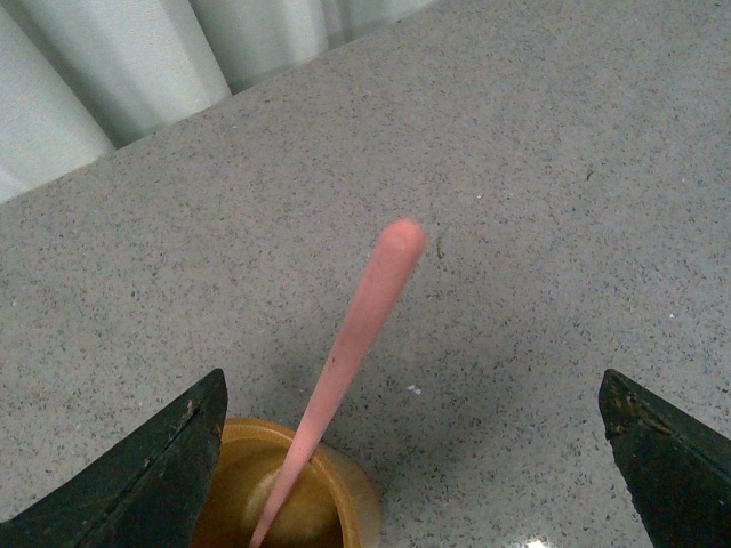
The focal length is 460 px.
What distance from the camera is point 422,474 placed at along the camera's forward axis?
10.00 inches

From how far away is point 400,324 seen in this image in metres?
0.291

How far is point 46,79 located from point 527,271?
360mm

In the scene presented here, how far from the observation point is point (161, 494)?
7.4 centimetres

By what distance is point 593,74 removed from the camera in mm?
370

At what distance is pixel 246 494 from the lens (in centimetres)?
20.0

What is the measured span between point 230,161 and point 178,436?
312 millimetres

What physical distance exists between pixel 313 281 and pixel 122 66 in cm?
22.9

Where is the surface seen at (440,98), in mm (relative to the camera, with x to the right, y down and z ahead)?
(61, -148, 370)

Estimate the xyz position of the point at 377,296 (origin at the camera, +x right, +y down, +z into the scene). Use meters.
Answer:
(0.002, 0.003, 0.088)

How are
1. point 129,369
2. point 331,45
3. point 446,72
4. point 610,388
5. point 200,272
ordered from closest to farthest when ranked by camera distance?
point 610,388, point 129,369, point 200,272, point 446,72, point 331,45

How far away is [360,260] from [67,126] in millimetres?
249

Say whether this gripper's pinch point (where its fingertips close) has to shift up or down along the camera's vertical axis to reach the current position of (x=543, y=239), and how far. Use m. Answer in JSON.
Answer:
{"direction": "up", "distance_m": 0.050}

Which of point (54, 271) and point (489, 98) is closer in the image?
point (54, 271)

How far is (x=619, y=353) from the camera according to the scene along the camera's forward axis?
10.78 inches

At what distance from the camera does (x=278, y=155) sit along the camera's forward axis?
35.6 cm

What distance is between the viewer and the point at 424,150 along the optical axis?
1.145 feet

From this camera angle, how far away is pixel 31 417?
28.1 centimetres

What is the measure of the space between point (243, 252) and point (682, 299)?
0.290 metres

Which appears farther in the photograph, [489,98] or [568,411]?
[489,98]

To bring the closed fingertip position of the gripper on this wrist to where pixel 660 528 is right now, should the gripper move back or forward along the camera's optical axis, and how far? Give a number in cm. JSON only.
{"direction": "back", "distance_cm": 1.9}

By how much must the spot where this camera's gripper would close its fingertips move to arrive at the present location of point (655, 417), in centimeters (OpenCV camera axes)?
(4.5, 0.3, -1.9)

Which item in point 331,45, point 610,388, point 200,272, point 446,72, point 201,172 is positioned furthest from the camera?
point 331,45

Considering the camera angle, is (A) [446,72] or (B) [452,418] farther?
(A) [446,72]

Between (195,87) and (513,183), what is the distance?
263 millimetres

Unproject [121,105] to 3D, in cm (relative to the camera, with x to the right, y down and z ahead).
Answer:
(-20.6, -14.7, 38.0)

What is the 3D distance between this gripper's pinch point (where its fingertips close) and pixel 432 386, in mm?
181
